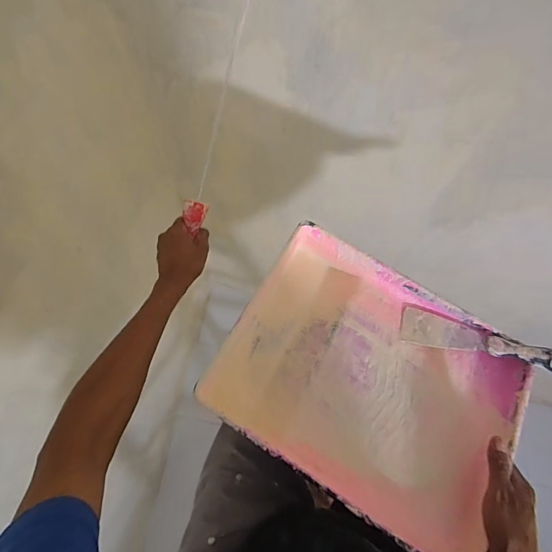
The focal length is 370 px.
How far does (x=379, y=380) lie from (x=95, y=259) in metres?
0.745

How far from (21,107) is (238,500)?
680 mm

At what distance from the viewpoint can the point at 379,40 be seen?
0.624 metres

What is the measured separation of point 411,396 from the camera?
0.514 meters

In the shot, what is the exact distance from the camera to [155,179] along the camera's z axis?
1.174m

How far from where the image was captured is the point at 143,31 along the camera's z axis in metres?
0.752

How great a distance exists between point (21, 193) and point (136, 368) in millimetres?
453

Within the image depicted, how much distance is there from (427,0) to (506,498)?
668mm

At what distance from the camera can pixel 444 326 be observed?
21.06 inches

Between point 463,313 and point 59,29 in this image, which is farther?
point 59,29

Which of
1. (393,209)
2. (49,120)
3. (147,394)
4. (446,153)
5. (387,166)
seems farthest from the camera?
(147,394)

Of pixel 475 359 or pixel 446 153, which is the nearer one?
pixel 475 359

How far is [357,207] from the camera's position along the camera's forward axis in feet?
3.655

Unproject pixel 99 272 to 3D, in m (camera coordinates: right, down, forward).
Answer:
(-0.458, -0.015, 0.964)

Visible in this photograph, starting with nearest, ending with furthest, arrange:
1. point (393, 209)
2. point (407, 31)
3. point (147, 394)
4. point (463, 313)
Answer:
point (463, 313), point (407, 31), point (393, 209), point (147, 394)

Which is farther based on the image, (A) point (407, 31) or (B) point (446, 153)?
(B) point (446, 153)

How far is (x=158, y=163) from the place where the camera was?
113.9 centimetres

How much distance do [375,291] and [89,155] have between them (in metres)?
0.695

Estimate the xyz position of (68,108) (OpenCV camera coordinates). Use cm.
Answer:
(-42.1, -34.0, 71.1)

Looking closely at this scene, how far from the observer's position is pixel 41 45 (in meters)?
0.596

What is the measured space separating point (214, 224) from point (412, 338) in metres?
1.288

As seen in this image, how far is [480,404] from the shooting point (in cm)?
51.9

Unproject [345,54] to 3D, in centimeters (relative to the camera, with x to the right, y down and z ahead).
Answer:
(13.3, -42.4, 66.9)
